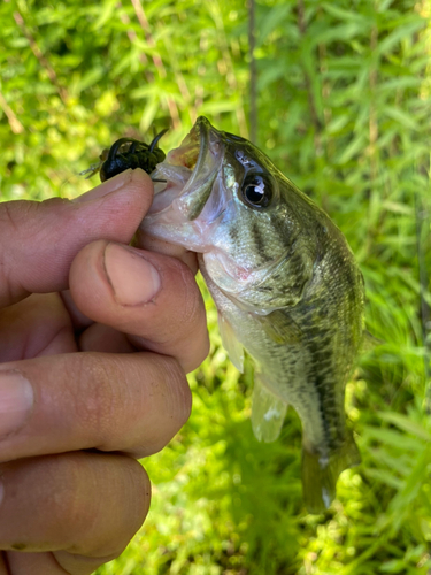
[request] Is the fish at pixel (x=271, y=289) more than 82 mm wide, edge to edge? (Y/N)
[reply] N.
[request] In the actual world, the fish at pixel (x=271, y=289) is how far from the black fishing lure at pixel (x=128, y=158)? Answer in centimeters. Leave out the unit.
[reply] 4.4
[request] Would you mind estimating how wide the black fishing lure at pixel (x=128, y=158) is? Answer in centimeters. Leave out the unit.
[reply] 1.2
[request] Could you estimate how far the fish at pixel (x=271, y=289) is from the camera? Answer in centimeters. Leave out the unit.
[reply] 12.0
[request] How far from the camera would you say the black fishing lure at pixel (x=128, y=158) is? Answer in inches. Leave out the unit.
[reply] 4.3
